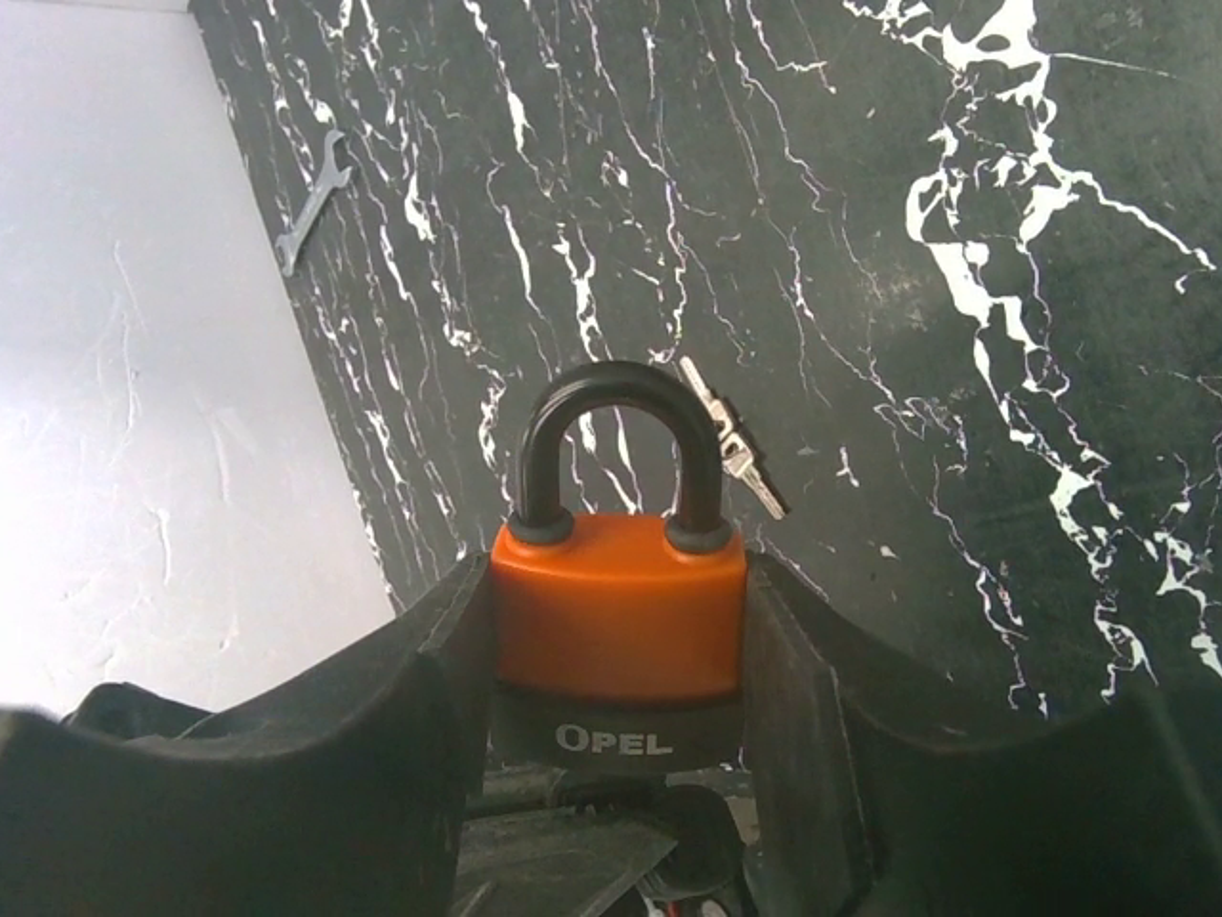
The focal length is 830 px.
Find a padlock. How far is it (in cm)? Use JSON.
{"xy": [619, 587], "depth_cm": 12.7}
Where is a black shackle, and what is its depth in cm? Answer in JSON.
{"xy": [619, 383], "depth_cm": 12.4}
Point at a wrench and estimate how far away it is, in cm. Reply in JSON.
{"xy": [333, 176], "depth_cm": 58.1}
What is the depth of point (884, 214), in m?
0.278
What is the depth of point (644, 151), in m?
0.354
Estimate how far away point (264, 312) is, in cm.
75.1
